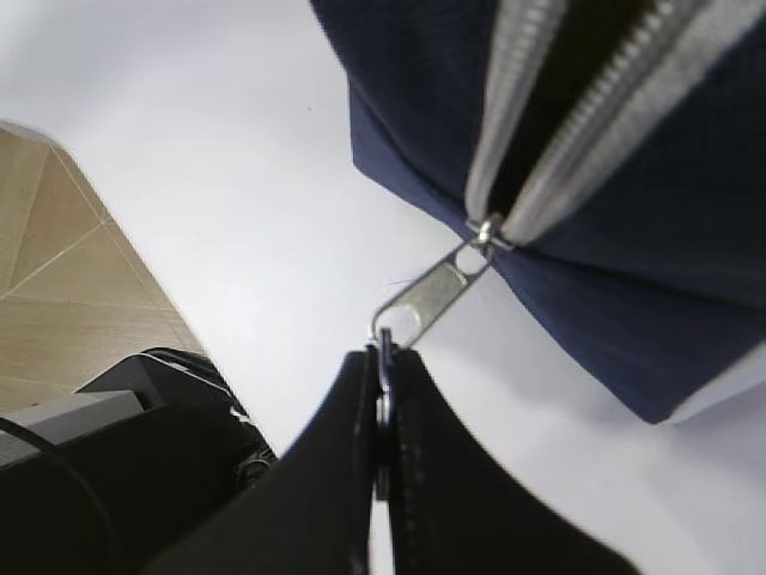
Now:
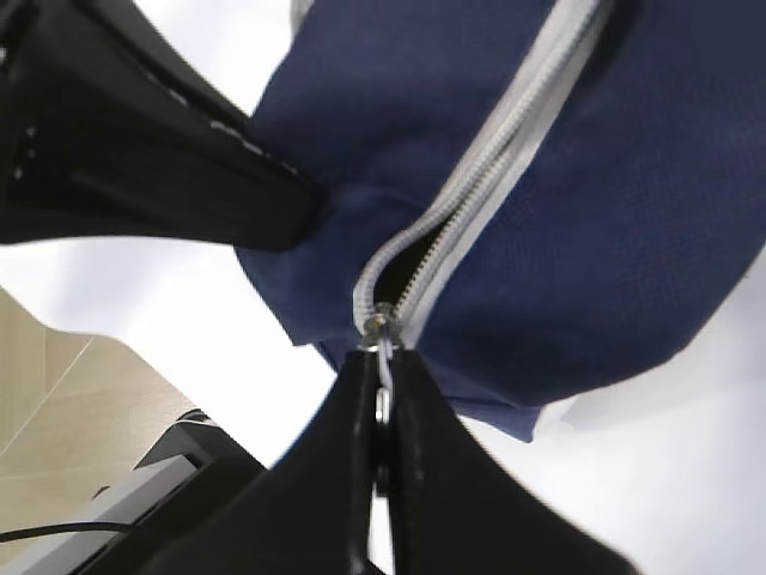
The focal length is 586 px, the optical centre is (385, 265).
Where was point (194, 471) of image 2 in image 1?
[139, 411]
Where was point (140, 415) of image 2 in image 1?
[100, 339]
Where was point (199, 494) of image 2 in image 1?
[136, 436]
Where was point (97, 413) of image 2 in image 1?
[55, 325]
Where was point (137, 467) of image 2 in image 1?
[77, 392]
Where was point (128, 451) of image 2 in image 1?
[74, 373]
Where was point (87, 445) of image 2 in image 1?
[35, 356]
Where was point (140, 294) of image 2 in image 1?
[117, 92]
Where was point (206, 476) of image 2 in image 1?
[150, 419]
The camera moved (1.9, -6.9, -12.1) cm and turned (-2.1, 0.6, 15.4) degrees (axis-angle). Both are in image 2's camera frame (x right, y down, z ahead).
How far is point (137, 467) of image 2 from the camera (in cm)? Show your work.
Same point in image 1: (77, 392)
Lens distortion: small
Corrected for the turn = (77, 392) rotated by (2.1, -0.6, -15.4) degrees = (114, 448)
Parallax in x = 114 - 137 = -23 px
Pixels from centre = 114 - 385 = -271 px
Depth = (focal length * move right - pixels from centre * move ahead) / parallax = (586 * 1.9 - (-271) * (-12.1)) / (-23) = (1113.4 - 3279.1) / (-23) = -2165.7 / (-23) = 94.2 cm
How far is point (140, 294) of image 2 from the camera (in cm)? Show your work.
Same point in image 1: (117, 92)
Lens distortion: small
Corrected for the turn = (117, 92) rotated by (2.1, -0.6, -15.4) degrees = (67, 147)
Parallax in y = 147 - 294 = -147 px
Pixels from centre = 147 - 265 = -118 px
Depth = (focal length * move down - pixels from centre * move ahead) / parallax = (586 * (-6.9) - (-118) * (-12.1)) / (-147) = (-4043.4 - 1427.8) / (-147) = -5471.2 / (-147) = 37.2 cm
